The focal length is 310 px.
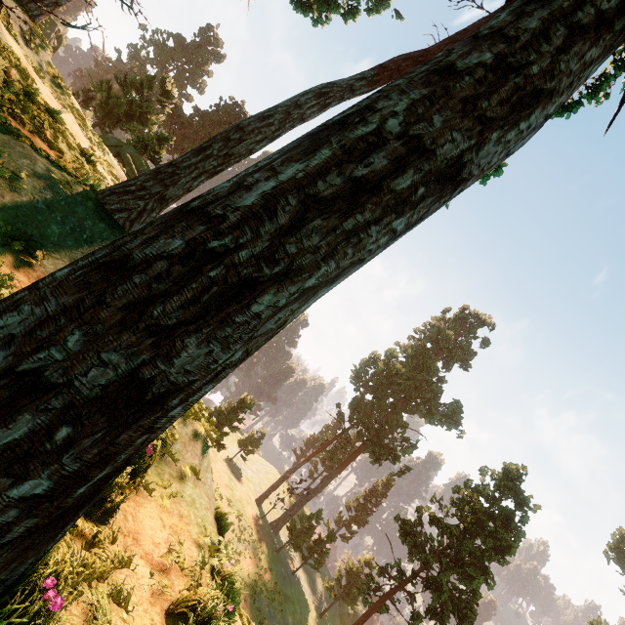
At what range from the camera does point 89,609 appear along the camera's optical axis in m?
2.27

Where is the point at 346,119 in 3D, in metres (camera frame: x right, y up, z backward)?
(0.22, 1.25, -2.03)

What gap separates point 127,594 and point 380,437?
42407 millimetres

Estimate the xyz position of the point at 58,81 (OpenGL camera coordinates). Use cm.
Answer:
(-1013, 920, -1245)

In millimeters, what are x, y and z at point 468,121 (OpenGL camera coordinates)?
(1059, 1298, -2125)

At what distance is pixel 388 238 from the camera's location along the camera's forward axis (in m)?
2.28

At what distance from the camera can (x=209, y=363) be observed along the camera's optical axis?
182 centimetres

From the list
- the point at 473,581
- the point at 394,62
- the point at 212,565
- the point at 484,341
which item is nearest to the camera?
the point at 212,565

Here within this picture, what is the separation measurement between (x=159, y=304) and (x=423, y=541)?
32.5 m

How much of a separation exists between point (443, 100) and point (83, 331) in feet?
8.37

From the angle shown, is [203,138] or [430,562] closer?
[430,562]

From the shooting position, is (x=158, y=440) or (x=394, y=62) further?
(x=394, y=62)

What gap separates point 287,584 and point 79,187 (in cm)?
3926

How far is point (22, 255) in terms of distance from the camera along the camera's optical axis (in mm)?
4625

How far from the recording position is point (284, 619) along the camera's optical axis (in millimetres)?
27891

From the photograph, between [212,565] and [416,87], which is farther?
[212,565]

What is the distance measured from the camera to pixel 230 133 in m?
7.29

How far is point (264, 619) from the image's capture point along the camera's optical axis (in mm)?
25766

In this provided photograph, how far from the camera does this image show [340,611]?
42.6m

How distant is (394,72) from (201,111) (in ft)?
161

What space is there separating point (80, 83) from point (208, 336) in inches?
3423

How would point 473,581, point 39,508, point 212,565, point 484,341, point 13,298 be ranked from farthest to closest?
point 484,341
point 473,581
point 212,565
point 13,298
point 39,508

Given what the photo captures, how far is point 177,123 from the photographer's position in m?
44.2
